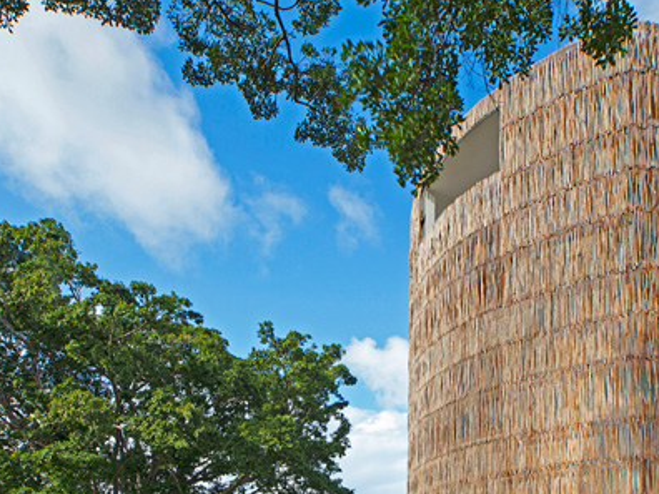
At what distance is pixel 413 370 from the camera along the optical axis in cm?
1374

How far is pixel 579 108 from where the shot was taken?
35.2 feet

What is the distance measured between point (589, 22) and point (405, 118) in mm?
1586

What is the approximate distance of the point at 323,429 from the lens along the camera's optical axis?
78.1ft

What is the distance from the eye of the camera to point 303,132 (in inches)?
271

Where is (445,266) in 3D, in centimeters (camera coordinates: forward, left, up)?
(1262, -191, -34)

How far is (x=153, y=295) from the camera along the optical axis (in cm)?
2219

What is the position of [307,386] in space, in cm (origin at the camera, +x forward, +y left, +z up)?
(2272, 65, -416)

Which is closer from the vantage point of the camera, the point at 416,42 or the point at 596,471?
the point at 416,42

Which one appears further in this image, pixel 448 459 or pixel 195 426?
pixel 195 426

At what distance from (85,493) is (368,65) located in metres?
16.5

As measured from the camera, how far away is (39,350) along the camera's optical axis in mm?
21164

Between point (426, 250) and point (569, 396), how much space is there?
456 cm

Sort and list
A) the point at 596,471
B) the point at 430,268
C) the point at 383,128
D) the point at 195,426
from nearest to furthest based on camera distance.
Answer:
the point at 383,128 < the point at 596,471 < the point at 430,268 < the point at 195,426

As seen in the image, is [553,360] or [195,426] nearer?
[553,360]

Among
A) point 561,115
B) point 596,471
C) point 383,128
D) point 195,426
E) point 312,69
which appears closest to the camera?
point 383,128

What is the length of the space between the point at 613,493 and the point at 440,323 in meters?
4.20

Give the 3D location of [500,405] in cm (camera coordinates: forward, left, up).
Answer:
(1068, -241, -223)

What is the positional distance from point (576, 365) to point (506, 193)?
9.35 feet

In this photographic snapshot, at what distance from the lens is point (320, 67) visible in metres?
6.69

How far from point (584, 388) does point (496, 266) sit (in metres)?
2.36

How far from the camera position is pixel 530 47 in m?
4.90

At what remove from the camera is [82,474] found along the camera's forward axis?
17984 mm
